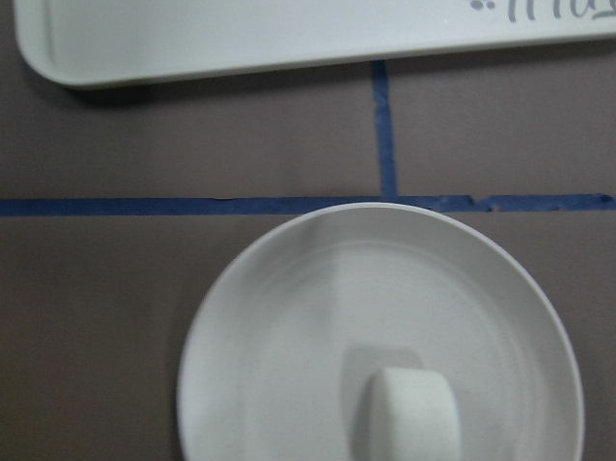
1. I'd like to know the distance between the plate at 253,327 and the spot at 111,338. Give it in mm. Just the number.
80
2. I'd like to know the distance between the spot at 118,174 and the spot at 440,277. Give it in mm. Just the number.
194
3. I'd like to know the distance between the spot at 319,112 and the spot at 286,20. Give it in mm. Just the number.
60
4. I'd like to know the distance between the spot at 548,75 and the spot at 185,414. Give it in mm. Just the number.
290
